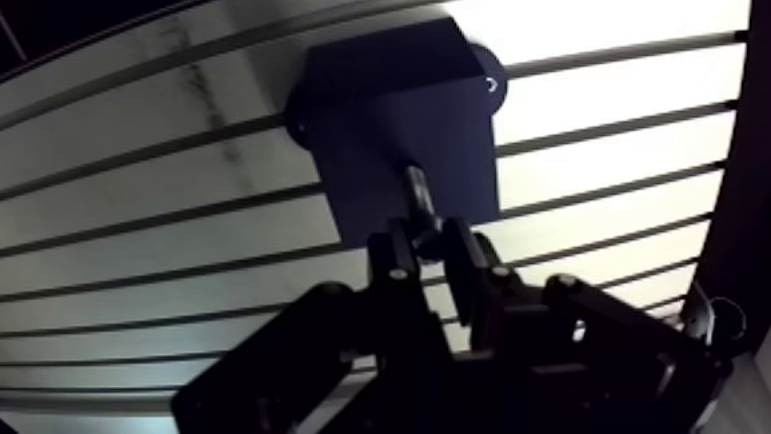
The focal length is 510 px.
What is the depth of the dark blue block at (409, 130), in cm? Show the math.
Real span ≈ 7.7 cm
Endpoints: (306, 150), (494, 114)
Apparent span = √((494 - 306)² + (150 - 114)²) = 191 px
Depth = focal length · real span / apparent span = 510 · 7.7 / 191 = 20.6 cm
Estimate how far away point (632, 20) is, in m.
0.234
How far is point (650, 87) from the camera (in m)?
0.259
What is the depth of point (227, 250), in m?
0.338
